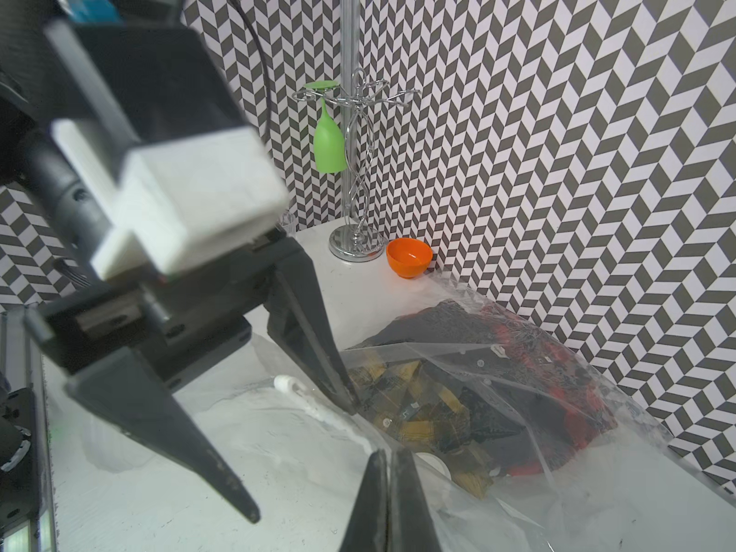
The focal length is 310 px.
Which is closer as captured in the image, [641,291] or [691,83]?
[691,83]

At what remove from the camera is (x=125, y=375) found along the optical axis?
104 millimetres

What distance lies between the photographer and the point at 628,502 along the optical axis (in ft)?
1.407

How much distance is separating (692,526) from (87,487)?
0.788 metres

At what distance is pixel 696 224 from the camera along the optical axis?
385 millimetres

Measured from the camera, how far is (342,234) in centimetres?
81.6

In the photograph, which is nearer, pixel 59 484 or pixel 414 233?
pixel 59 484

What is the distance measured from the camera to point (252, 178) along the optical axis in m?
0.072

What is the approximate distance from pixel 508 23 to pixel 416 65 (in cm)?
17.8

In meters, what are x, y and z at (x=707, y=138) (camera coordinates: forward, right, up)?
(0.359, 0.379, 0.145)

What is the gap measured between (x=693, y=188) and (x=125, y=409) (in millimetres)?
561

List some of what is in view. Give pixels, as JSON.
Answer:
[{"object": "folded shirt", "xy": [479, 382]}]

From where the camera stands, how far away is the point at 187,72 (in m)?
0.070

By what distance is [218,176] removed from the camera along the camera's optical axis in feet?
0.221

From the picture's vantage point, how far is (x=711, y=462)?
455 millimetres

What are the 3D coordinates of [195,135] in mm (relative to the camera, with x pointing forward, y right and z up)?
(67, -38, 29)

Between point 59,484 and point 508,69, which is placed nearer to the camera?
point 59,484

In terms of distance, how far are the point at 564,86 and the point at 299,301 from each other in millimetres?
489
